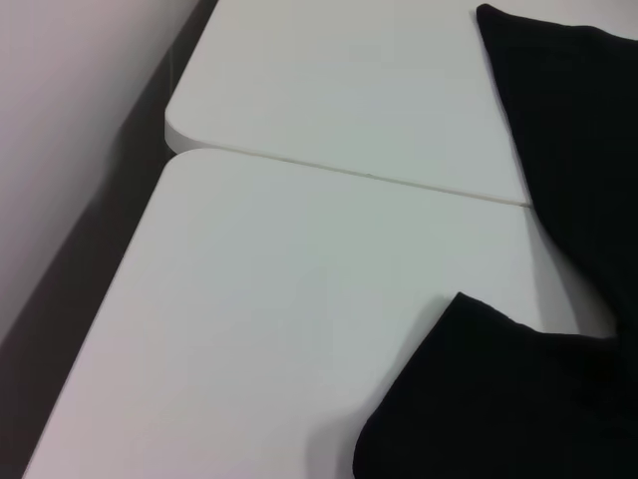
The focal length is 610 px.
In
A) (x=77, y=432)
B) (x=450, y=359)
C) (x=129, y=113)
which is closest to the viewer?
(x=77, y=432)

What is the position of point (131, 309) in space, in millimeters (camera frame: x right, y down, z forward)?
(-79, 29, 267)

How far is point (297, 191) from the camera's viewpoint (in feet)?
1.145

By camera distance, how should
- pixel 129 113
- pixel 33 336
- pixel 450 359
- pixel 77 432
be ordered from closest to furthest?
pixel 77 432, pixel 450 359, pixel 33 336, pixel 129 113

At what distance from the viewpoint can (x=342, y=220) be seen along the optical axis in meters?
0.337

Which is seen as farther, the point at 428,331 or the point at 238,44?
the point at 238,44

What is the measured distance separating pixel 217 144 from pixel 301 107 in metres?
0.076

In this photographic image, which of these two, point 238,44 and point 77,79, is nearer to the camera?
point 77,79

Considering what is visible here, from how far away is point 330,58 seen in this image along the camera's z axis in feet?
1.555

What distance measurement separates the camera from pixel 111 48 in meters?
0.399

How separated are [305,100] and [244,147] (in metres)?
0.075

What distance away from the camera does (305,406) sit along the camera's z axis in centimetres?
24.7

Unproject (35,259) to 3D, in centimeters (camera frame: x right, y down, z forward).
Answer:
(-15.6, 1.0, 34.4)

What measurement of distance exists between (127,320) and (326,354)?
88 millimetres

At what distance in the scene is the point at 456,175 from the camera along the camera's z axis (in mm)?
386

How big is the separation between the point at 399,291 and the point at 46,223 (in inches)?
8.05

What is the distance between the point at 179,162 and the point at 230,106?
0.225 feet

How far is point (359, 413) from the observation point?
0.250 meters

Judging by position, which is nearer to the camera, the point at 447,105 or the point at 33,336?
the point at 33,336

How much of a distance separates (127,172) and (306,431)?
0.288m

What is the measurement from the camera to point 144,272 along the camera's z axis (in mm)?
284

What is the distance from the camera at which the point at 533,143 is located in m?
0.429

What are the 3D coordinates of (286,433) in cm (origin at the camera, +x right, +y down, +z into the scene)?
(-1.0, 7.4, 23.7)
